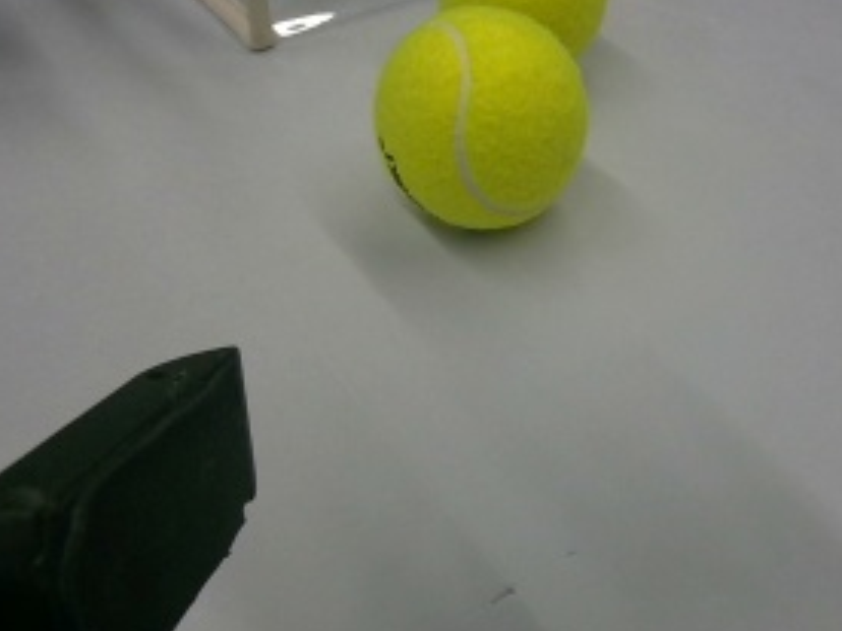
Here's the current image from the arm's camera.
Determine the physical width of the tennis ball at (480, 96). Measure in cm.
My estimate is 6.2 cm.
